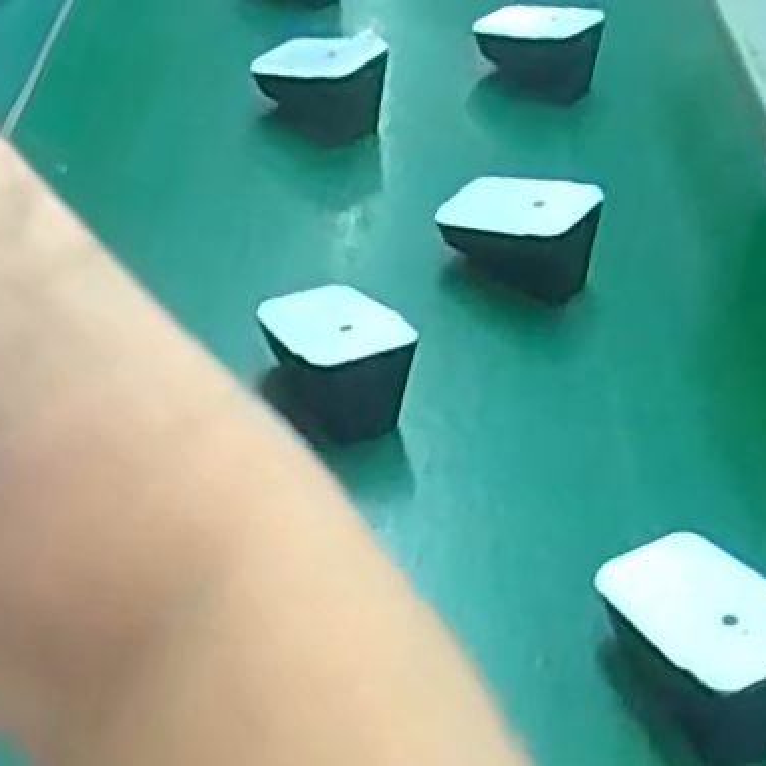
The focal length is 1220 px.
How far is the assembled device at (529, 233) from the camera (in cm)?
55.5
